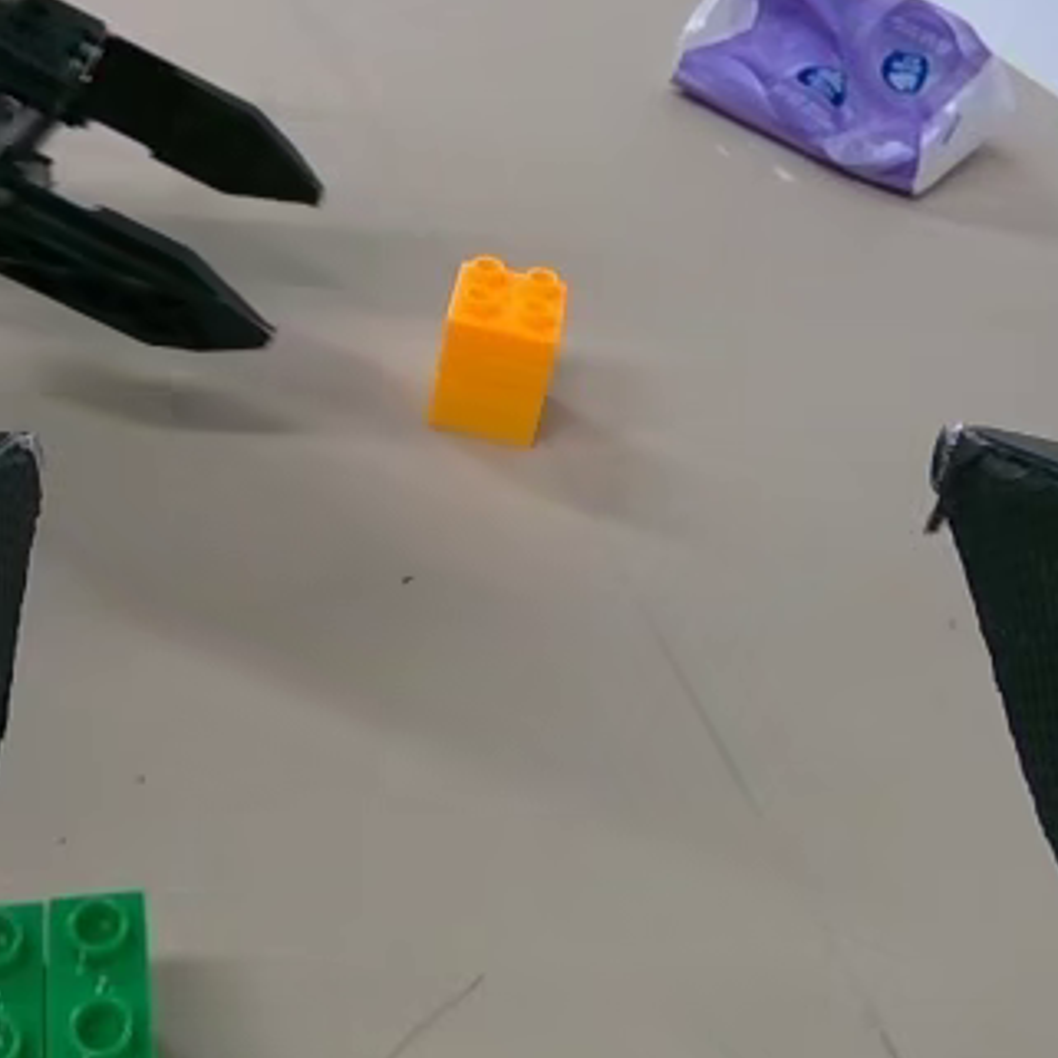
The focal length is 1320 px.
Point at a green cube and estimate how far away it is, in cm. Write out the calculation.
Position in the image: (100, 1016)
Opposite edges: (47, 1011), (149, 1011)
Span in pixels = 149 - 47 = 102 px
Physical span: about 1.4 cm
Distance = focal length * physical span / span in pixels = 1320 * 1.4 / 102 = 18.1 cm
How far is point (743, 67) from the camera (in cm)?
56.9
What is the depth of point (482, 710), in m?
0.28
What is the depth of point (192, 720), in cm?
26.9
